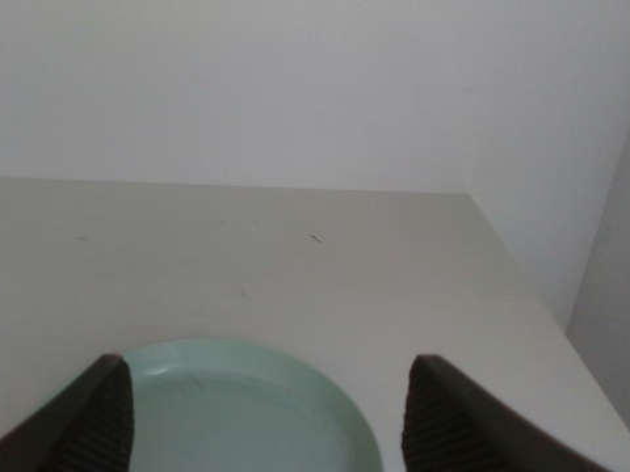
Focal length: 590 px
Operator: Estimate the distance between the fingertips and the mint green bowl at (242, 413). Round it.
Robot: roughly 23 cm
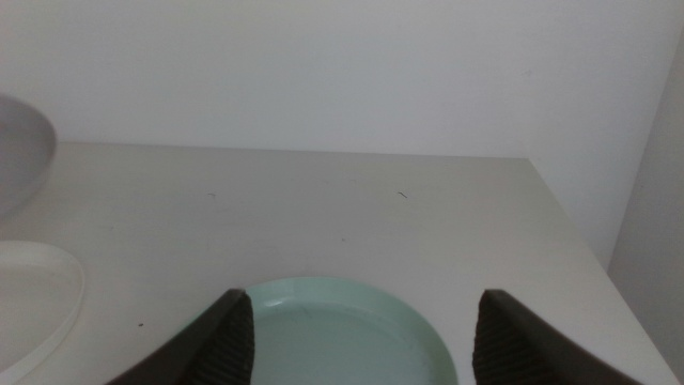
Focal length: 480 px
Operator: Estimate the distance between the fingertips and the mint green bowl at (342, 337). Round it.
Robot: roughly 23 cm
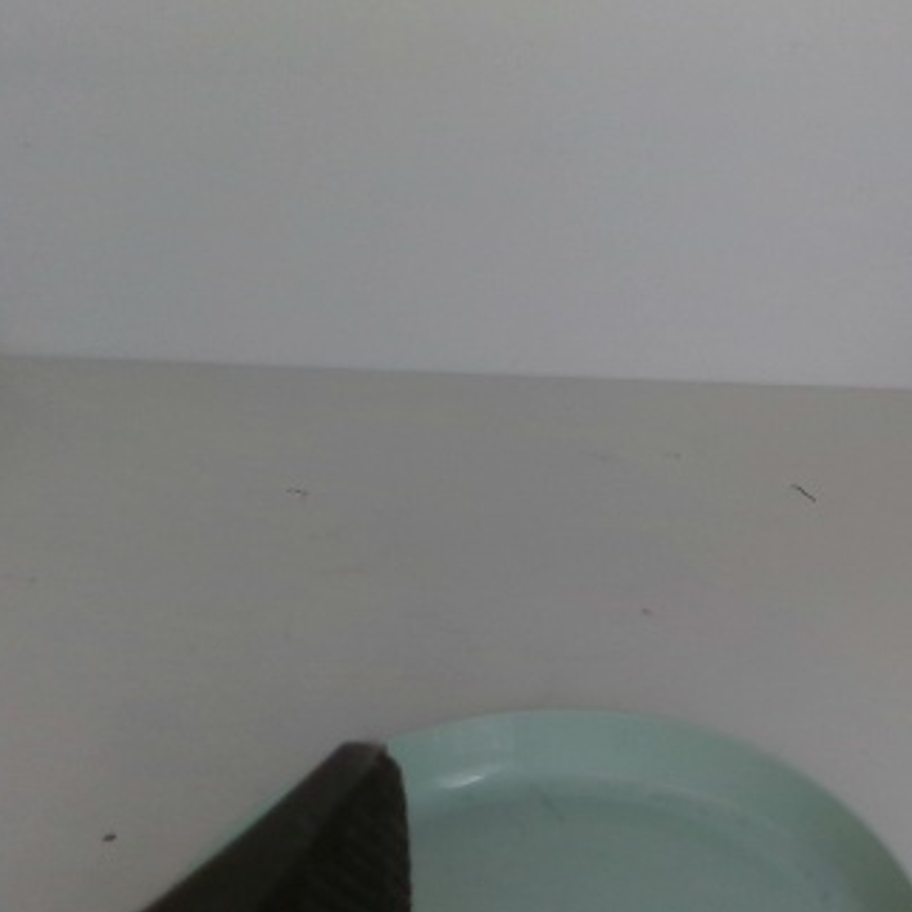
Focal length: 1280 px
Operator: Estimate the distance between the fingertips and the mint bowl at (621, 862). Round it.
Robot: roughly 23 cm
